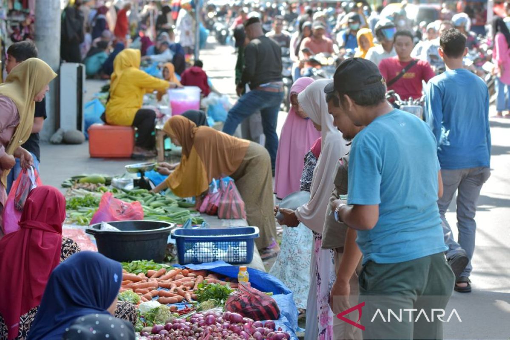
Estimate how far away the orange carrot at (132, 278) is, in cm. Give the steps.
Edge pixels: (122, 276), (142, 279)
True span ≈ 14.6 cm
Span in pixels = √((142 - 122)² + (279 - 276)²) = 20 px
Focal length ≈ 780 px
Distance = focal length · true span / span in pixels = 780 · 14.6 / 20 = 569.4 cm
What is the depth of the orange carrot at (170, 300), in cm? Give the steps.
Edge pixels: (157, 300), (181, 300)
True span ≈ 16.5 cm
Span in pixels = 181 - 157 = 24 px
Distance = focal length · true span / span in pixels = 780 · 16.5 / 24 = 536.2 cm
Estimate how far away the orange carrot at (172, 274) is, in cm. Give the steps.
Edge pixels: (161, 280), (179, 269)
True span ≈ 15.9 cm
Span in pixels = √((179 - 161)² + (280 - 269)²) = 21 px
Distance = focal length · true span / span in pixels = 780 · 15.9 / 21 = 590.6 cm
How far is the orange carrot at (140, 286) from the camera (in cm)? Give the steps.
Edge pixels: (127, 286), (158, 284)
True span ≈ 22.5 cm
Span in pixels = √((158 - 127)² + (286 - 284)²) = 31 px
Distance = focal length · true span / span in pixels = 780 · 22.5 / 31 = 566.1 cm
